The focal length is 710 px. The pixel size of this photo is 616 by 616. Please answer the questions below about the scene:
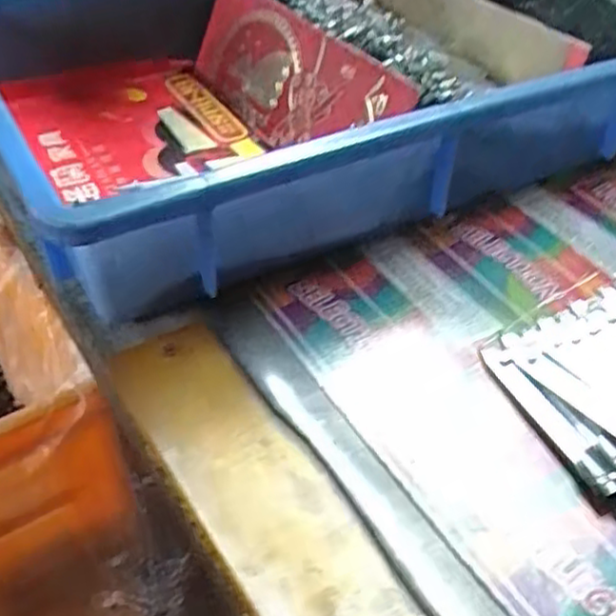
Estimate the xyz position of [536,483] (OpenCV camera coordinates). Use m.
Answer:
(0.098, 0.075, 0.298)

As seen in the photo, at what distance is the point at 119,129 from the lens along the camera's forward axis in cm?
52.6

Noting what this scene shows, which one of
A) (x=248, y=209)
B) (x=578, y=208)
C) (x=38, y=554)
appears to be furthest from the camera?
(x=38, y=554)

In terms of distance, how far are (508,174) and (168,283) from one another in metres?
0.22

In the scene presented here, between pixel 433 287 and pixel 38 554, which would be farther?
pixel 38 554

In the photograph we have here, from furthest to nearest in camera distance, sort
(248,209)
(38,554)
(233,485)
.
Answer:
(38,554) > (248,209) > (233,485)

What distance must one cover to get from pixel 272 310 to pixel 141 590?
1.090 feet

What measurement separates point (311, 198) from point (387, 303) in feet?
0.23

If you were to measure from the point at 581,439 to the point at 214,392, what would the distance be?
16.6cm

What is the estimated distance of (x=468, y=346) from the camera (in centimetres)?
35.6

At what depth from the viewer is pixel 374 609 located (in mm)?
250

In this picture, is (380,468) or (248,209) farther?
(248,209)

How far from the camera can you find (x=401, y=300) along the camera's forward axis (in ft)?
1.25

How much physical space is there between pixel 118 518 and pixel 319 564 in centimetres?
33.5

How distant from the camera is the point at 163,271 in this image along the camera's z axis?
1.139 ft

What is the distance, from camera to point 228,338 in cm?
35.5

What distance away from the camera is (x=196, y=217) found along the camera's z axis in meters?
0.32

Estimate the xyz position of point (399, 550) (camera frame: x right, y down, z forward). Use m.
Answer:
(0.035, 0.094, 0.268)

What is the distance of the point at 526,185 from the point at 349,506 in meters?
0.26

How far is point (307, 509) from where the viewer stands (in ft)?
0.93

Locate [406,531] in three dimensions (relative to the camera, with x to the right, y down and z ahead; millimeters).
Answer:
(39, 88, 275)

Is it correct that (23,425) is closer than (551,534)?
No

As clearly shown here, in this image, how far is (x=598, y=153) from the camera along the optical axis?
0.47m
